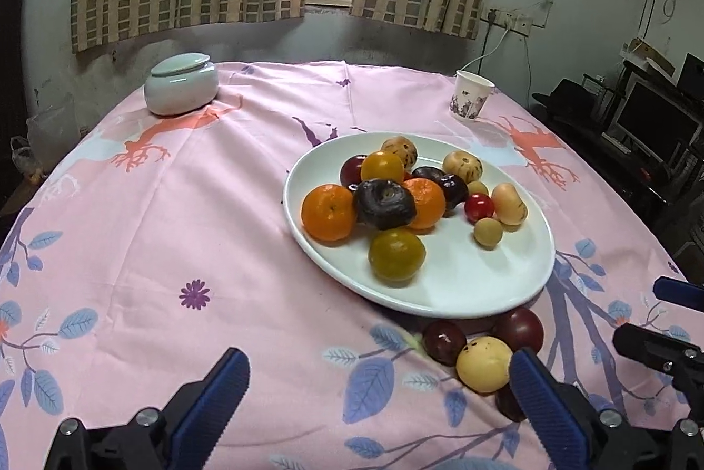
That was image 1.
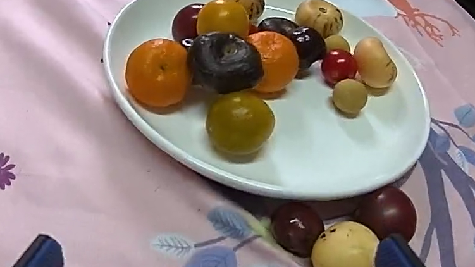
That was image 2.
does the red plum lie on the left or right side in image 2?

right

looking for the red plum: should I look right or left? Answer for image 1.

right

